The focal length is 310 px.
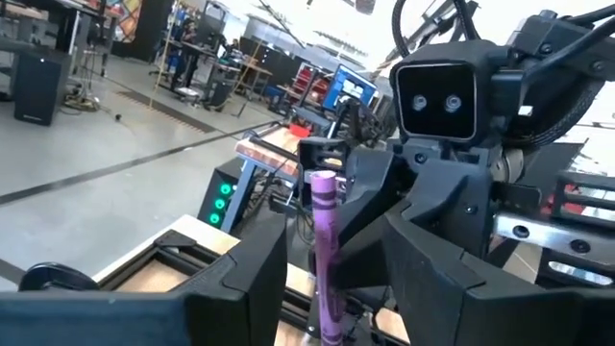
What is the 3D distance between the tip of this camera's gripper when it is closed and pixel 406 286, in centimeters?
3.2

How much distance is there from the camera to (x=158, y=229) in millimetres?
2110

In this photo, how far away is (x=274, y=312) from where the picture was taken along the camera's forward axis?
82mm

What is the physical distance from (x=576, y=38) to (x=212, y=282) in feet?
0.719

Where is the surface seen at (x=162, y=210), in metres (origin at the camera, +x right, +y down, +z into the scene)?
(-1.110, 0.268, 2.348)

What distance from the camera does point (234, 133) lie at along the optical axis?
5.234 meters

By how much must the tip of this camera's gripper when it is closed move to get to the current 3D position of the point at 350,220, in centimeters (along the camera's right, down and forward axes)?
(0.8, 0.1, 2.9)

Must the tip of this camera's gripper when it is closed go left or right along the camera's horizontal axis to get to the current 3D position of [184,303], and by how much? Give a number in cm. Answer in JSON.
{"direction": "left", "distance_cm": 2.4}

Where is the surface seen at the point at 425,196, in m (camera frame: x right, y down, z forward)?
(0.053, 0.010, 0.142)

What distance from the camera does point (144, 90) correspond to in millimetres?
5260

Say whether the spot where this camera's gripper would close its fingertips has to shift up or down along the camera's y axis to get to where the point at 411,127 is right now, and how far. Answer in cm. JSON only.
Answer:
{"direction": "up", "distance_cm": 4.7}

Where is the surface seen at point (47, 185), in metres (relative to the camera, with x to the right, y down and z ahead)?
(-1.739, 0.069, 2.044)

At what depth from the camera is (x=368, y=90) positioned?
321.5 cm

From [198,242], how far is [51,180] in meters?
2.118

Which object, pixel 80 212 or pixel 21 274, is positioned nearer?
pixel 21 274

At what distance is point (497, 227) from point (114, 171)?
296.9 cm

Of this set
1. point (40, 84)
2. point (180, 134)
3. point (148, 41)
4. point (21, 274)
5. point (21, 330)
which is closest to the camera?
point (21, 330)

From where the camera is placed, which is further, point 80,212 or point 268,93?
point 268,93

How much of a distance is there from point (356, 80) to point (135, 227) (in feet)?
7.539

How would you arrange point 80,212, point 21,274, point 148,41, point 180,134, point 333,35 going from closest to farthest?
point 21,274 → point 80,212 → point 180,134 → point 333,35 → point 148,41

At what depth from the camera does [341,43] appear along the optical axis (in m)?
5.610

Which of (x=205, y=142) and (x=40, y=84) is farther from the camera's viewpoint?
(x=205, y=142)

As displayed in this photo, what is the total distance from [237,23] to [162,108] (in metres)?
2.126

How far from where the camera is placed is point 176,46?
5463 mm

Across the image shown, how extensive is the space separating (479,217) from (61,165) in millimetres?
2934

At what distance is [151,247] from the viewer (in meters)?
0.570

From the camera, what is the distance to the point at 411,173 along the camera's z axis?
0.580 feet
